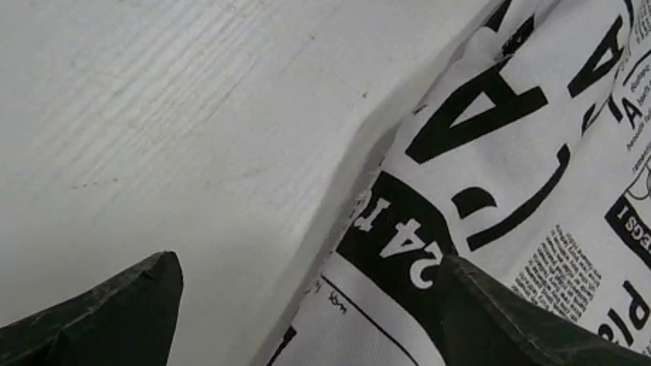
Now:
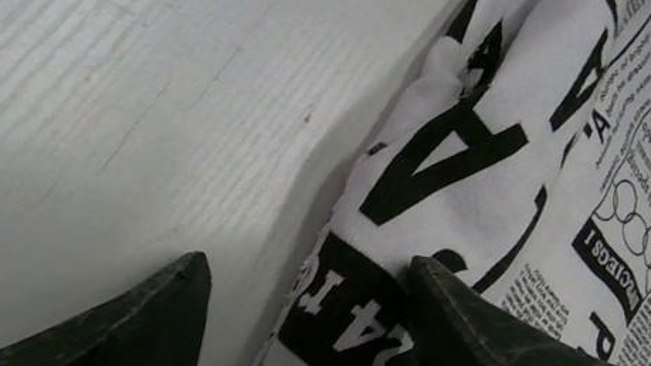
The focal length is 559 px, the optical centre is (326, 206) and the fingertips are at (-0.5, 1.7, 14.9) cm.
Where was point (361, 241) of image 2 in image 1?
[406, 175]
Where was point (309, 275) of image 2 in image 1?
[363, 204]
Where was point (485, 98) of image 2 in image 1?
[509, 64]
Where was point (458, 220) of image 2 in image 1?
[488, 165]
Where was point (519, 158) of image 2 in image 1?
[540, 115]
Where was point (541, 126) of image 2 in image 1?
[559, 91]
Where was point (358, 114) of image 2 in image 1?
[407, 91]
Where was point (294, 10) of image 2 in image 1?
[357, 10]
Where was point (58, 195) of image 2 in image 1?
[176, 135]
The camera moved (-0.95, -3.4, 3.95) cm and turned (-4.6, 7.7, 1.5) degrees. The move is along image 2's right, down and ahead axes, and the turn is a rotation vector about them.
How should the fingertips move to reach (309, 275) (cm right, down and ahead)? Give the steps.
Same point in image 1: (363, 204)
Lens distortion: small
Corrected for the turn = (363, 204) rotated by (4.6, -7.7, -1.5) degrees = (287, 159)
Parallax in y = 159 - 275 = -116 px
Pixels from centre = 159 - 206 = -47 px
Depth = (focal length · move down - pixels from centre · move ahead) / parallax = (559 · (-3.4) - (-47) · 3.95) / (-116) = (-1900.6 - (-185.65)) / (-116) = -1714.95 / (-116) = 14.8 cm
Right of the camera = (x - centre x) · depth / focal length = (309 - 326) · 14.8 / 559 = -0.5 cm
Down from the camera = (y - centre y) · depth / focal length = (275 - 206) · 14.8 / 559 = 1.8 cm
From the fingertips = (right, down, depth) - fingertips = (-0.5, 1.8, 14.8) - (-0.5, 1.7, 14.9) = (0.0, 0.1, -0.1) cm
Between the fingers? yes
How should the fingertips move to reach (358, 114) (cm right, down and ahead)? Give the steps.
Same point in image 1: (407, 91)
Lens distortion: small
Corrected for the turn = (407, 91) rotated by (4.6, -7.7, -1.5) degrees = (328, 44)
Parallax in y = 44 - 114 = -70 px
Pixels from centre = 44 - 206 = -162 px
Depth = (focal length · move down - pixels from centre · move ahead) / parallax = (559 · (-3.4) - (-162) · 3.95) / (-70) = (-1900.6 - (-639.9)) / (-70) = -1260.7 / (-70) = 18.0 cm
Right of the camera = (x - centre x) · depth / focal length = (358 - 326) · 18.0 / 559 = 1.0 cm
Down from the camera = (y - centre y) · depth / focal length = (114 - 206) · 18.0 / 559 = -3.0 cm
From the fingertips = (right, down, depth) - fingertips = (1.0, -3.0, 18.0) - (-0.5, 1.7, 14.9) = (1.5, -4.7, 3.1) cm
Between the fingers? no
